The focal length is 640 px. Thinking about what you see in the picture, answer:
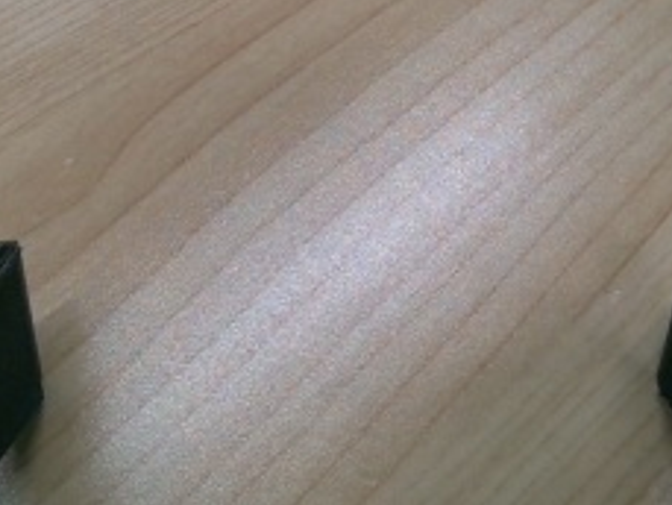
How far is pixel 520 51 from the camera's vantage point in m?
0.12

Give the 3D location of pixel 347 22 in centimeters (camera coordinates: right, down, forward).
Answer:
(0.2, -4.5, 12.6)

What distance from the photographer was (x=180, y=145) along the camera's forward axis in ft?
0.37

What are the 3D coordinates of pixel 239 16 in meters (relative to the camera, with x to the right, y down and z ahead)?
(-0.019, -0.046, 0.125)

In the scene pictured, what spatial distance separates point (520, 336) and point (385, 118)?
4.5 centimetres

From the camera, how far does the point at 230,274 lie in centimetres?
10.2

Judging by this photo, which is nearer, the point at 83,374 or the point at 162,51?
the point at 83,374

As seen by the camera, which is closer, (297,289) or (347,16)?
(297,289)

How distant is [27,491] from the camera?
0.09 m

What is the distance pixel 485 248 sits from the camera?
0.11 meters

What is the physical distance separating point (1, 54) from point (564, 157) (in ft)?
0.35

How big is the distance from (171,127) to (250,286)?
34 millimetres

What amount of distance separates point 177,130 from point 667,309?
0.09 m

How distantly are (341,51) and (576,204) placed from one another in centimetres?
5.1

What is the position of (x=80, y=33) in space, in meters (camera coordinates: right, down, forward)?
(-0.049, -0.042, 0.121)

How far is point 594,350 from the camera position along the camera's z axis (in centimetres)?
10.0

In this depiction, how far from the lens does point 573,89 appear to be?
0.12m

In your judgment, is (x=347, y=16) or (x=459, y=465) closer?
(x=459, y=465)

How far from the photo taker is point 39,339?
0.10 metres

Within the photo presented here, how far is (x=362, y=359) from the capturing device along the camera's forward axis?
0.10 metres

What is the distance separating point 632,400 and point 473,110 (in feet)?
0.18
